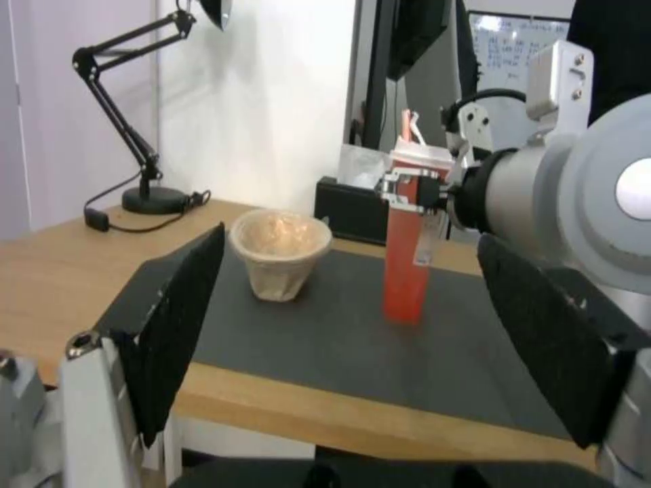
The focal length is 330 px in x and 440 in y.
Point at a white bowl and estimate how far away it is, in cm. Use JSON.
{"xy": [279, 245], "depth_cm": 57.2}
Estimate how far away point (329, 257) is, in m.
0.659
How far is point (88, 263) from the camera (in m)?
0.503
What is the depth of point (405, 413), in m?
0.317
